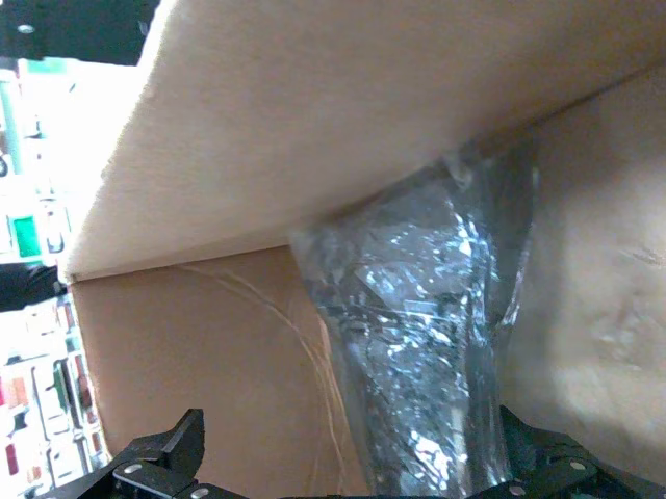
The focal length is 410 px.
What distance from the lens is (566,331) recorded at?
0.181 meters

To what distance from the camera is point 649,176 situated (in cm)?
14.9

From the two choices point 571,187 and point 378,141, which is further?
point 571,187

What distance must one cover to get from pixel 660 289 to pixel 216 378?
230mm

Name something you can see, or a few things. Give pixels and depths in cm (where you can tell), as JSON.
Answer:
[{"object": "crinkly silver packaging bag", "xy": [416, 364]}, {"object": "box wall", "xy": [313, 124], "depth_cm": 11.4}]

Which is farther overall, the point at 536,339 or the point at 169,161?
the point at 536,339

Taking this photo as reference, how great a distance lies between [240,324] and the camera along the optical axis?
0.898 ft

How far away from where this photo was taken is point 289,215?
0.216 m

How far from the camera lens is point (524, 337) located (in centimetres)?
19.8

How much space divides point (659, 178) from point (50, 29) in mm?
479

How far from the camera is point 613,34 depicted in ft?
0.366

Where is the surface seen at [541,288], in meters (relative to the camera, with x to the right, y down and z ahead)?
(0.097, 0.019, 0.187)

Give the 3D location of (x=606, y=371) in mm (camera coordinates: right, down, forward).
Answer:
(116, 52, 170)

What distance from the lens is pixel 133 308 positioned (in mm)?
235

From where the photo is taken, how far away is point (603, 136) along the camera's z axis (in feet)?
0.521

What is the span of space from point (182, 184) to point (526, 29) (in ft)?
0.344

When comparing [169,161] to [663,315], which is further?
[663,315]
